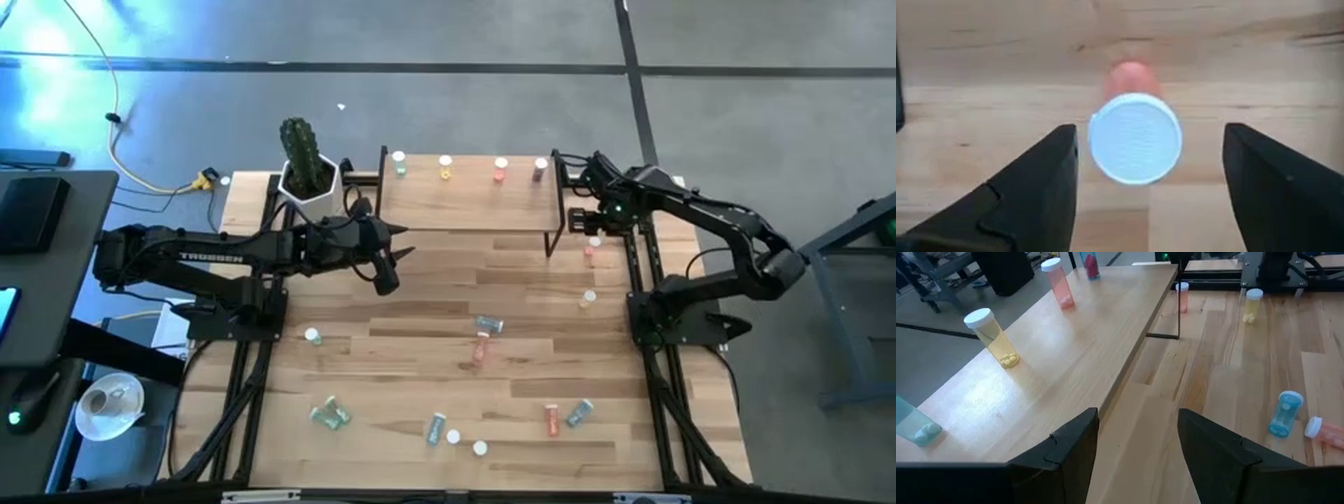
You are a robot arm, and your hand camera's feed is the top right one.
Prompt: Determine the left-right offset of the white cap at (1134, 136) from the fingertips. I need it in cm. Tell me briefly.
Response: About 0.5 cm to the left, I think.

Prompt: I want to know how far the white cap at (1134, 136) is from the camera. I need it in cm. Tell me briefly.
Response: 12.4 cm or so.

